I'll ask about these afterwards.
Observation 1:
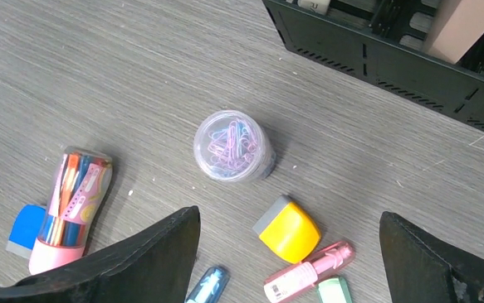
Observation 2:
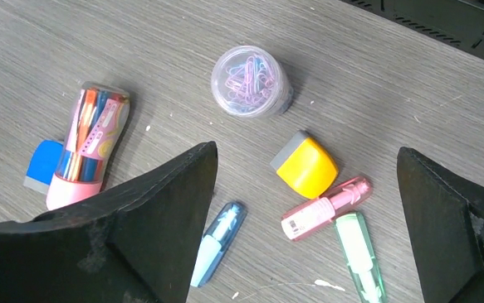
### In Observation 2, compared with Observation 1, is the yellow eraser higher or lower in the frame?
higher

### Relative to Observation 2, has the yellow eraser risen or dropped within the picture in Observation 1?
dropped

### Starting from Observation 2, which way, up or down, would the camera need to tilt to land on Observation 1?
up

